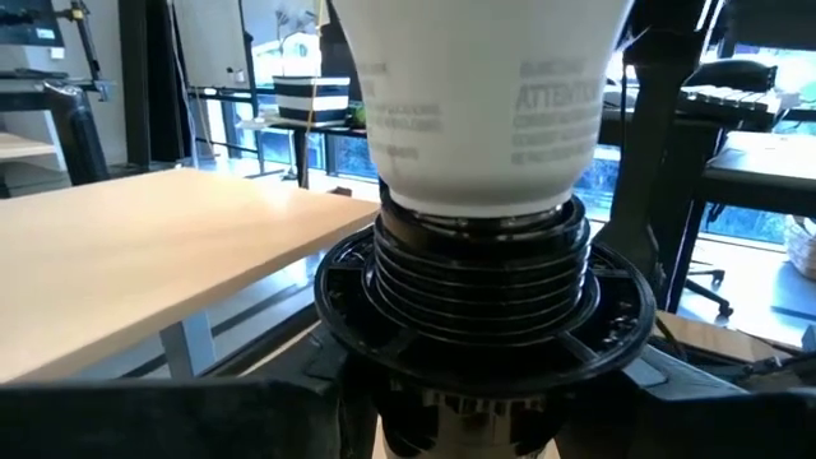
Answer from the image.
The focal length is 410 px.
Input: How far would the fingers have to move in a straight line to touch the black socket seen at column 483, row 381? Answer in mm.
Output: About 48mm from the black socket seen at column 483, row 381.
